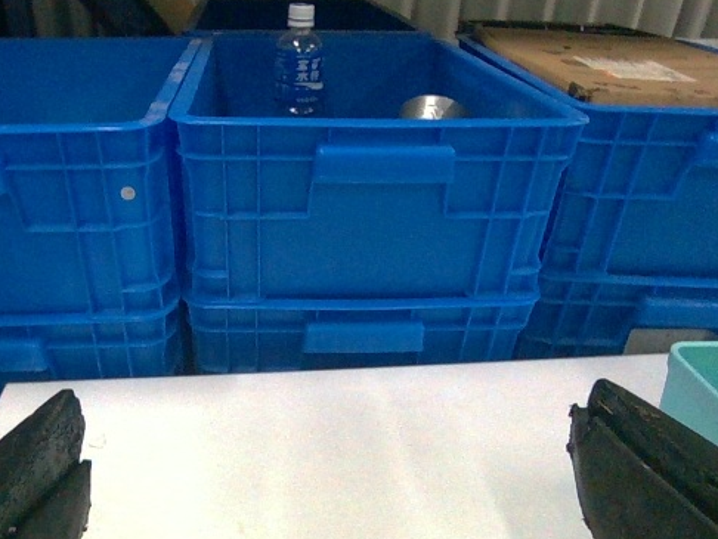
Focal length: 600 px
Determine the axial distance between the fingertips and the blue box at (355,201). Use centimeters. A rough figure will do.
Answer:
36 cm ahead.
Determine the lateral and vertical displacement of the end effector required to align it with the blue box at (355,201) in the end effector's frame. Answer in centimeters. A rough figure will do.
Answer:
The gripper should go 5 cm right and 11 cm down.
